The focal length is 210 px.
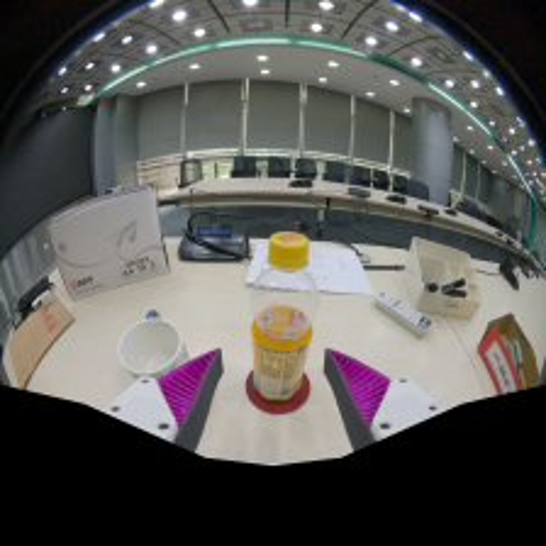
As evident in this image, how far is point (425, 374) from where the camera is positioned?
0.26 meters

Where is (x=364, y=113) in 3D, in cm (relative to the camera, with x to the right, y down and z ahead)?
(244.0, -425.9, 407.1)

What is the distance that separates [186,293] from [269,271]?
13.12 inches

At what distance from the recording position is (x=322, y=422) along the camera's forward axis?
0.712ft

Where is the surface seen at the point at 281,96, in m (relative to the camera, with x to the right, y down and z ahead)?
(0.193, -4.154, 3.711)

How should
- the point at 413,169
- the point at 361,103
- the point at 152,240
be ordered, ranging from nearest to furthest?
the point at 152,240 → the point at 413,169 → the point at 361,103

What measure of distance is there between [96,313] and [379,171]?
613.0cm

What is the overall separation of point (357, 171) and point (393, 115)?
2530 mm

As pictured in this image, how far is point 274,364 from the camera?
19.3cm

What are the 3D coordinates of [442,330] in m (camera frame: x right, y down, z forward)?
(0.373, 0.128, 0.342)

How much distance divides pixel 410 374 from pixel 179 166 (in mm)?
5361

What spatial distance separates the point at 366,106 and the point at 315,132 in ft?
6.17

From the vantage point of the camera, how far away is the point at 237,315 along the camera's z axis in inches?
15.46

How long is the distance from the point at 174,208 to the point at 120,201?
4.29m

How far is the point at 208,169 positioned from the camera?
440.7cm

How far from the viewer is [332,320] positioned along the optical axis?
0.39 m

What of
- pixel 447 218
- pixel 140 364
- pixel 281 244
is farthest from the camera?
pixel 447 218

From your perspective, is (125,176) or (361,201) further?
(125,176)

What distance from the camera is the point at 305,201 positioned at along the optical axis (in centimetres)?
160.1

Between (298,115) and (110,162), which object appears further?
(298,115)

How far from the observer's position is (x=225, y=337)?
13.54 inches

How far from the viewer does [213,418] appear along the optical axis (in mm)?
218
